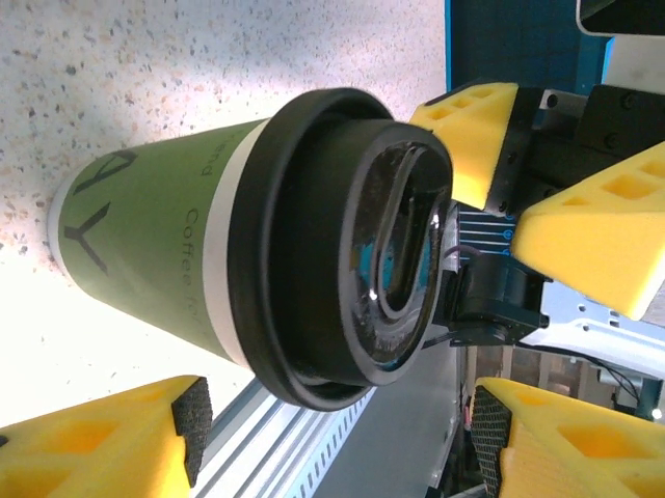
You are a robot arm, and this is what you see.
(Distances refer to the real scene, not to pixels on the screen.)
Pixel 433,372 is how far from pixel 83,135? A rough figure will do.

~65 centimeters

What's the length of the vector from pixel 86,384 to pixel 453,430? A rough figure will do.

~89 centimeters

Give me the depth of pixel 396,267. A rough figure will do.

~10 centimeters

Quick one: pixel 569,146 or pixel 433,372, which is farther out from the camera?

pixel 433,372

